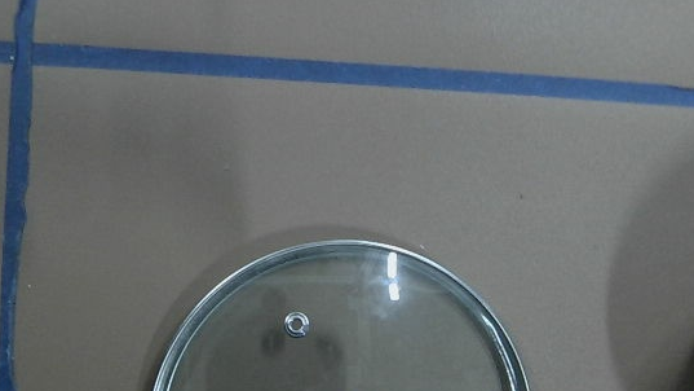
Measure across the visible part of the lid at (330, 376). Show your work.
Actual span ≈ 16.6 cm
Edge pixels: (158, 376), (524, 376)
Span in pixels = 524 - 158 = 366 px
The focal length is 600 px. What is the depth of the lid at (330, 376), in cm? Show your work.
Depth = focal length × actual span / span in pixels = 600 × 16.6 / 366 = 27.2 cm
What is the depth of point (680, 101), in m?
0.28
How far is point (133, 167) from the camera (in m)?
0.27
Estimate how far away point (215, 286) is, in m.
0.27
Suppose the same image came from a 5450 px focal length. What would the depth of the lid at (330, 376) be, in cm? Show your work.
Depth = focal length × actual span / span in pixels = 5450 × 16.6 / 366 = 247.2 cm
